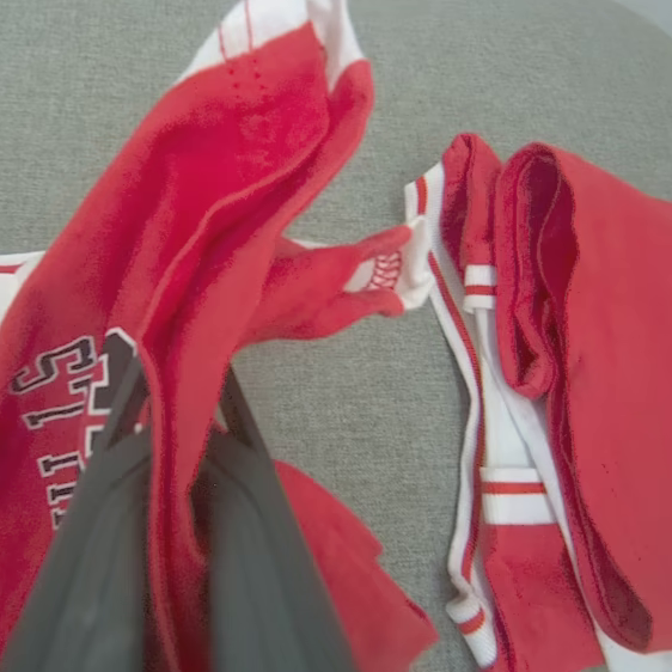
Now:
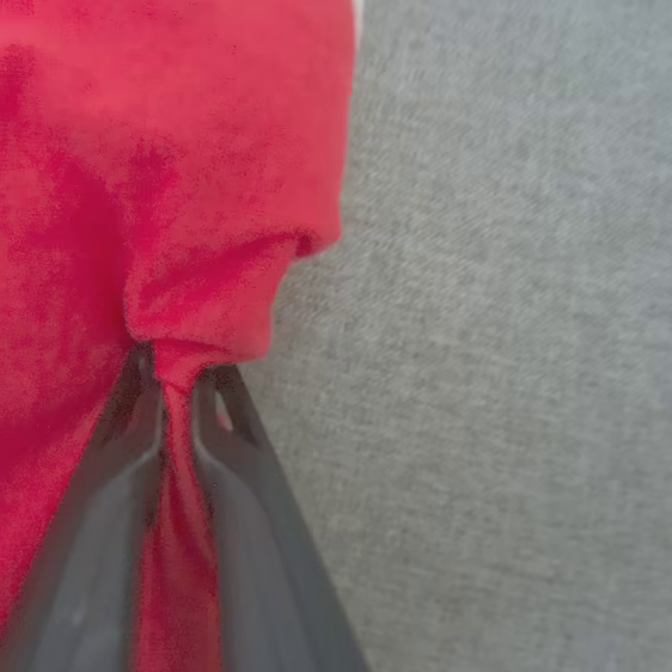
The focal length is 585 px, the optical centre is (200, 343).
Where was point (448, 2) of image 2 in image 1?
out of view
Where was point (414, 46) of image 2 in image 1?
out of view
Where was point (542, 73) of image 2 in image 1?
[32, 230]
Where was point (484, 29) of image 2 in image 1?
out of view
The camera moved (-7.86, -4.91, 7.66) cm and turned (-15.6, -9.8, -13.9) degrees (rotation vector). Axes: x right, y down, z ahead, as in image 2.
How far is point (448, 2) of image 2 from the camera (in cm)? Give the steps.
In image 1: out of view, so can't triangulate
Depth by eye ≈ 12.1 cm
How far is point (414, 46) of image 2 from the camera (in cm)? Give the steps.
In image 1: out of view, so can't triangulate
Depth by eye ≈ 12.0 cm
